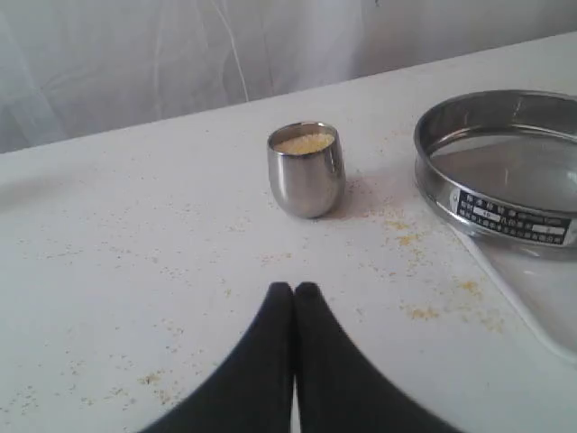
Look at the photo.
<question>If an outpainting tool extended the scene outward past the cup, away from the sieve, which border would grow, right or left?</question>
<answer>left</answer>
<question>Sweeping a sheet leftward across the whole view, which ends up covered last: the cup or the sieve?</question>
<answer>the cup</answer>
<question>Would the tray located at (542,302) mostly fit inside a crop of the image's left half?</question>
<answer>no</answer>
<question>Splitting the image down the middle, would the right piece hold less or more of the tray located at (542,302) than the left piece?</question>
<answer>more</answer>
